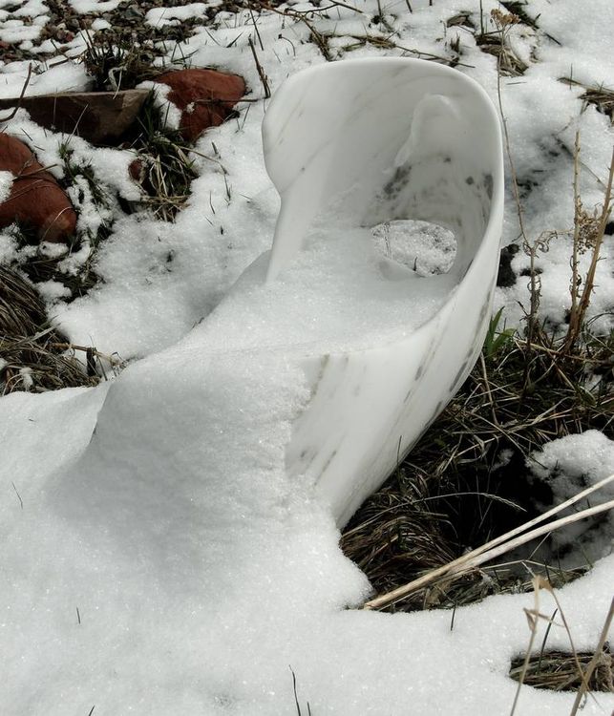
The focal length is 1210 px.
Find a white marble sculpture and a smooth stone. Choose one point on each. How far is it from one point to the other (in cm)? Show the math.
White marble sculpture: at (350, 192), depth ~ 156.0 cm
Smooth stone: at (202, 97), depth ~ 195.8 cm
Difference in the image plane ~ 30.5 cm
Depth difference = 195.8 - 156.0 = 39.8 cm
Straight-line distance = sqrt(difference in the image plane**2 + depth difference**2) = sqrt(30.5**2 + 39.8**2) = 50.1 cm
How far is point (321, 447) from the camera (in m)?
1.30
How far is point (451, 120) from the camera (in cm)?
147.4
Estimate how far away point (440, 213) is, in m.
1.55
